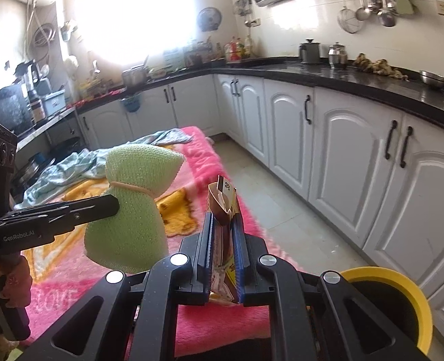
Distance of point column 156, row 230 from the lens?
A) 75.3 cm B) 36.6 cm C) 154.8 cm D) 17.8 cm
D)
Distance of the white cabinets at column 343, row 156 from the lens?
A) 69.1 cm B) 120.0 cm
A)
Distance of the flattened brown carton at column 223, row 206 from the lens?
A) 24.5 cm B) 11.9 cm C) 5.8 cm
B)
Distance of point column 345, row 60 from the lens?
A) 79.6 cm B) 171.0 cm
A)
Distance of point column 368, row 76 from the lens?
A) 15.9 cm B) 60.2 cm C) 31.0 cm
B)
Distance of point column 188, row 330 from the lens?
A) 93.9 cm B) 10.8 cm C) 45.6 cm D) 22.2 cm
D)
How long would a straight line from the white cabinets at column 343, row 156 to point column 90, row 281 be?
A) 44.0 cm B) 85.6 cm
B)
